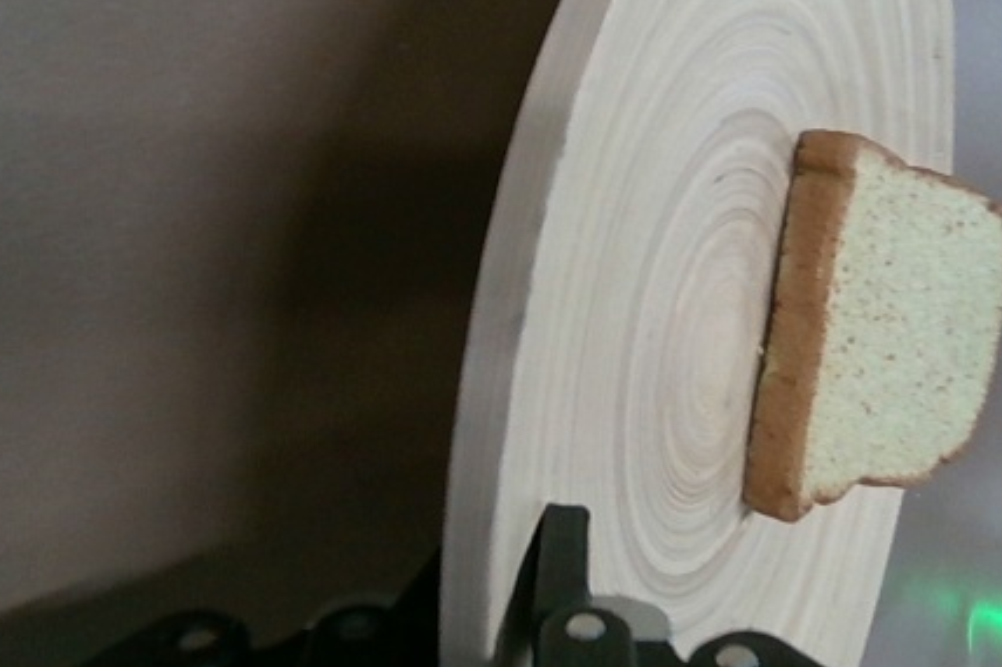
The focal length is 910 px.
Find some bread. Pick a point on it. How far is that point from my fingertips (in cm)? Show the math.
Where the fingertips would meet: at (514, 559), depth ≈ 16.4 cm
Bread: at (888, 293), depth ≈ 26.2 cm
Forward = object depth - fingertip depth = 26.2 - 16.4 = 9.8 cm
Right of the fingertips ≈ 10.2 cm
Down from the fingertips ≈ -4.0 cm
Distance = √(forward² + right² + down²) = √(9.8² + 10.2² + (-4.0)²) = 14.7 cm
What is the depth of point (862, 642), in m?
0.32
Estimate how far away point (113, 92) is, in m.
0.12
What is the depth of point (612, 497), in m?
0.19
